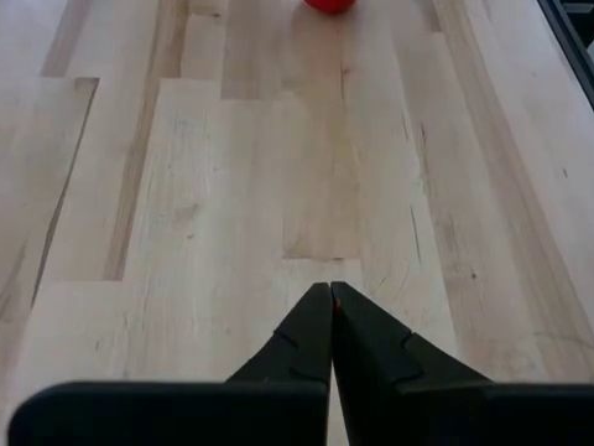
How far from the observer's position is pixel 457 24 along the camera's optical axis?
0.338 m

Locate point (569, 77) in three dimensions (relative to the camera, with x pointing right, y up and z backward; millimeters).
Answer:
(213, 114, -313)

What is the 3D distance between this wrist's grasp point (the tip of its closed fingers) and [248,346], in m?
0.106

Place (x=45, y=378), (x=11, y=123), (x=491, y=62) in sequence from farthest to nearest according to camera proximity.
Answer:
(x=491, y=62)
(x=11, y=123)
(x=45, y=378)

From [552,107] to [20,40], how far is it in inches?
15.88

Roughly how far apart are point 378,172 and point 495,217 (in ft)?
0.251

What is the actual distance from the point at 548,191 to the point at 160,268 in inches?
9.63

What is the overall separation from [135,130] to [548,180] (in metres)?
0.274

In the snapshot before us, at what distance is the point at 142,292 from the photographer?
0.694 ft

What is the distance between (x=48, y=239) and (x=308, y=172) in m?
0.156

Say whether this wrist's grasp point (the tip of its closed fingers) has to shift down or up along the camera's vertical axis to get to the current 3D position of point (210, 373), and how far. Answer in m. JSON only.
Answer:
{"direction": "down", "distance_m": 0.053}

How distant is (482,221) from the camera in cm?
24.4

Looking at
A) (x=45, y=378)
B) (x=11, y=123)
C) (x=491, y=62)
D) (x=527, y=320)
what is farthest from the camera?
(x=491, y=62)

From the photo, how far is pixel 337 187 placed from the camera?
0.251 m

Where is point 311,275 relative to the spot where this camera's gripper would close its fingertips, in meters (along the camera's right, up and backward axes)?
(-0.001, -0.009, -0.112)

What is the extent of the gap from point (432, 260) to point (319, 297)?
0.154 metres

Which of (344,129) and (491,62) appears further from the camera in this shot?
(491,62)

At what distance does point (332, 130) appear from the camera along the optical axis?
273 mm

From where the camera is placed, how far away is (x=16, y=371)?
0.622ft

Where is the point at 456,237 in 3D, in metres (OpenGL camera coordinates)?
(0.094, -0.008, -0.238)

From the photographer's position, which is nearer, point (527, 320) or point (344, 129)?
point (527, 320)

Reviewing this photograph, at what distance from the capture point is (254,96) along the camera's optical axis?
0.286 meters

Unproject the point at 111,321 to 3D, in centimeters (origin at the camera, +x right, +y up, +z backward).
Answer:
(-9.5, -5.0, -20.3)

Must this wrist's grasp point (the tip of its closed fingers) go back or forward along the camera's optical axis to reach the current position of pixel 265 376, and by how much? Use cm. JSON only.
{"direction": "back", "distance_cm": 5.1}

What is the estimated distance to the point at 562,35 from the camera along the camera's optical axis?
33.8cm

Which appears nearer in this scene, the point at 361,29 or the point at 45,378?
the point at 45,378

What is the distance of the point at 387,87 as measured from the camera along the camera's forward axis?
0.297 metres
